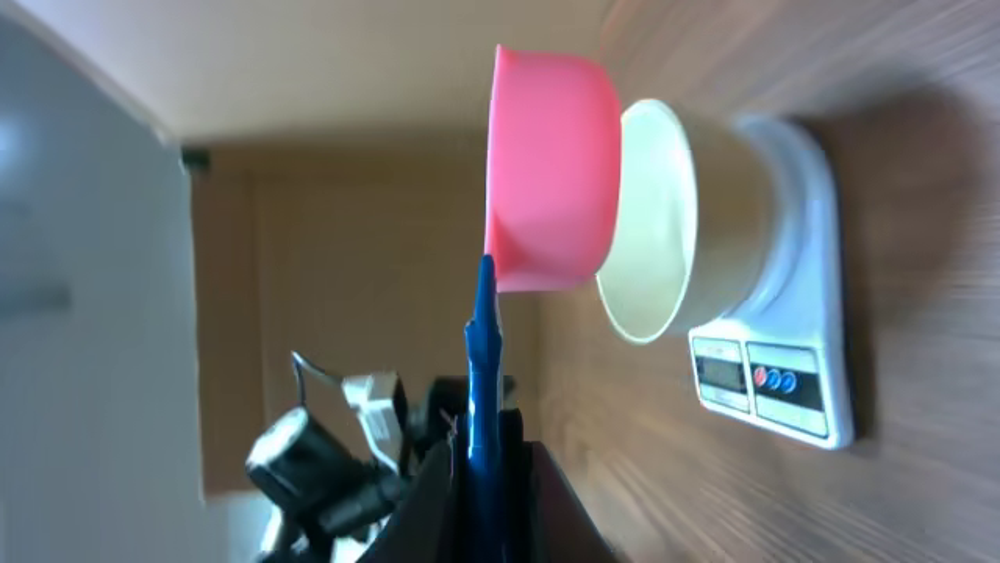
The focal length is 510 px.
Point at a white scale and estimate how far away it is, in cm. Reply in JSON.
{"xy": [782, 376], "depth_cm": 33.1}
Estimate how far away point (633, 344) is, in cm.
61.9
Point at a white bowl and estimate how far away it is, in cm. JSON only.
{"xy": [657, 219], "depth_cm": 43.0}
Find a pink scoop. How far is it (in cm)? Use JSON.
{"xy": [547, 172], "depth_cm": 13.1}
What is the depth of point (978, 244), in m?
0.23
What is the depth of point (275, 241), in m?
1.08
